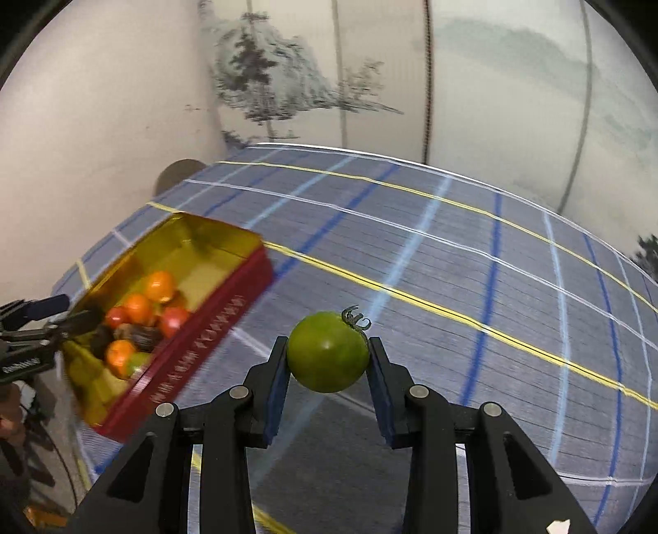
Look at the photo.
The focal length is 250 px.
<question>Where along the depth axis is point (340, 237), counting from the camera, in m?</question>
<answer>Roughly 0.300 metres.</answer>
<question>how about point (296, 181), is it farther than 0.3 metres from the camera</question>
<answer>Yes.</answer>
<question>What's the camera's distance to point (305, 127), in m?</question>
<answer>Roughly 1.140 metres.</answer>
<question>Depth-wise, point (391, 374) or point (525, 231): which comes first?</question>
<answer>Point (391, 374).</answer>
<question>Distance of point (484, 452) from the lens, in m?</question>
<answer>Roughly 0.049 metres.</answer>
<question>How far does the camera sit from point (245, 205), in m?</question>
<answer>Roughly 0.381 metres.</answer>
